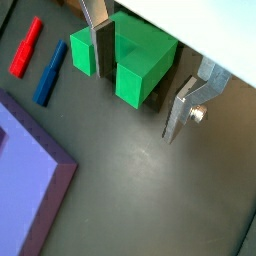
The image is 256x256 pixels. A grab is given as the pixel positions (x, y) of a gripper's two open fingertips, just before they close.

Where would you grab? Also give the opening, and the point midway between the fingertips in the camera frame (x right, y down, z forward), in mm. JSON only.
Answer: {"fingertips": [[41, 71], [61, 90]], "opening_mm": 62, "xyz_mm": [-142, -70, 300]}

